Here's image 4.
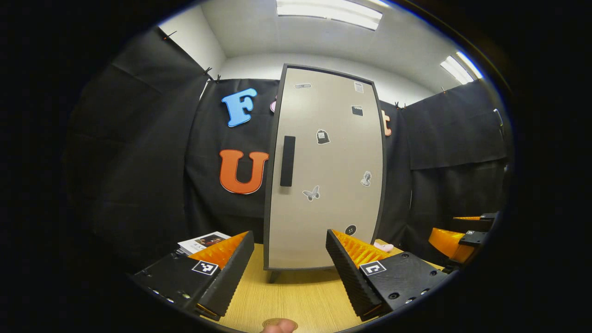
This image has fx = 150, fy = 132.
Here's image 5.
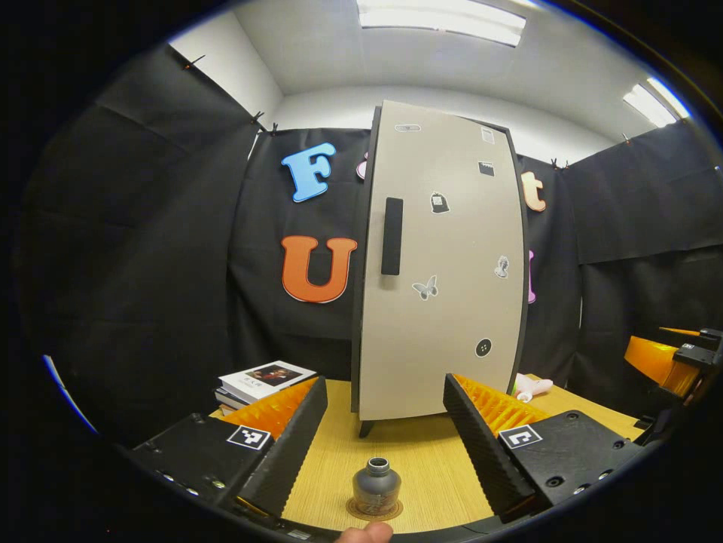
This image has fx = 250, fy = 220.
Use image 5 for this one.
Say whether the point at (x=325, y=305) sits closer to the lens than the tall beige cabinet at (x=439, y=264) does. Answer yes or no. No
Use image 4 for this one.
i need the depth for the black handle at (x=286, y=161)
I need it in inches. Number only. 14.7
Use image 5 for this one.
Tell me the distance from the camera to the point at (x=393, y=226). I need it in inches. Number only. 15.8
